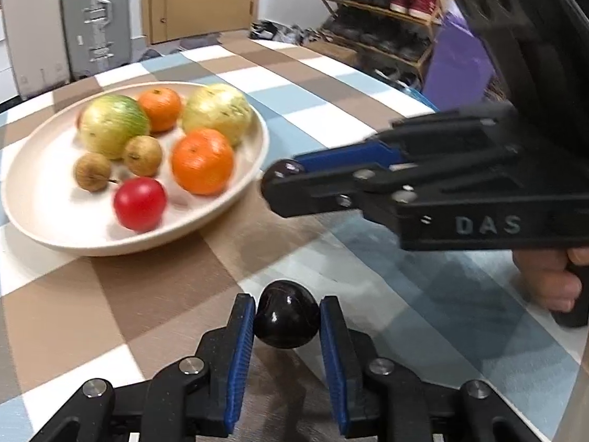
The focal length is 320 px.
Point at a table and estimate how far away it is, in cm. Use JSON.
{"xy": [50, 306], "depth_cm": 13.3}
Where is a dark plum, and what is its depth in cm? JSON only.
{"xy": [286, 321], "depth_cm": 11.3}
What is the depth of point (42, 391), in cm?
10.2
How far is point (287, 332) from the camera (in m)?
0.113
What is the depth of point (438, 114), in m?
0.164
